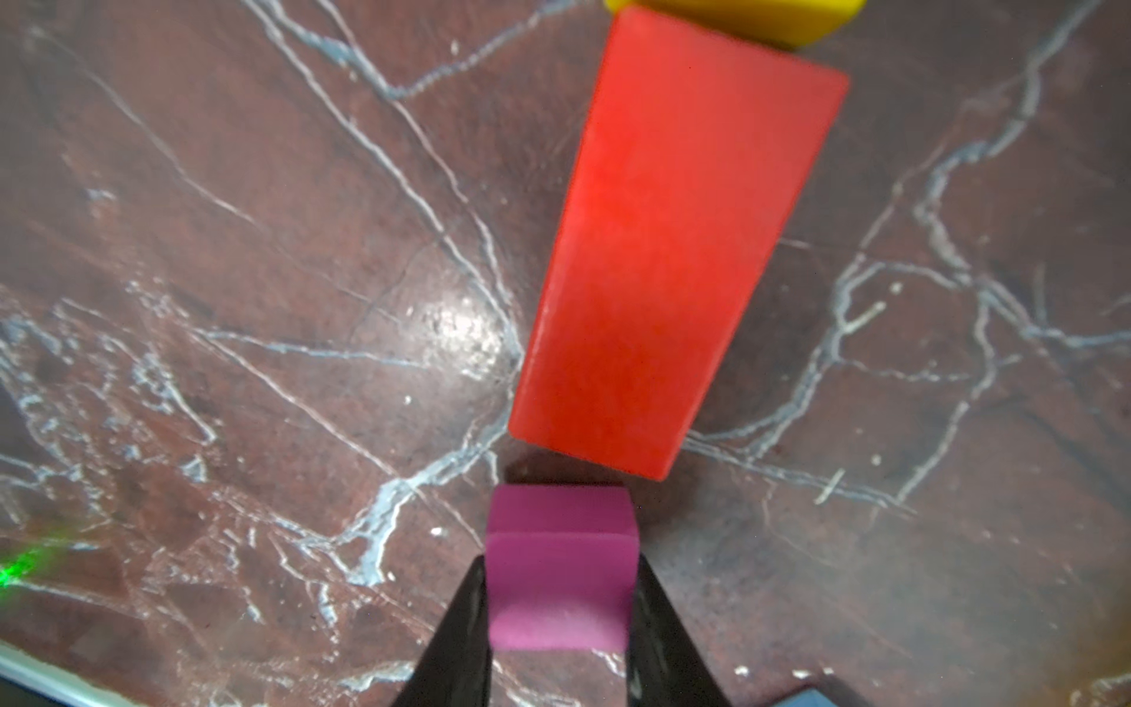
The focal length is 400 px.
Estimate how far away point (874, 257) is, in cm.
6.7
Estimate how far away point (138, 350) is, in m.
0.092
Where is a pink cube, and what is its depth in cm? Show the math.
Position in the image: (563, 538)
Edge pixels: (486, 567), (636, 568)
Span in the image = √((636 − 486)² + (568 − 567)²) = 150 px
Actual span ≈ 3.0 cm
Depth = focal length × actual span / span in the image = 400 × 3.0 / 150 = 8.0 cm
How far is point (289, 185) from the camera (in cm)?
7.4
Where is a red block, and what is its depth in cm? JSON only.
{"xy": [713, 114], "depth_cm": 4.9}
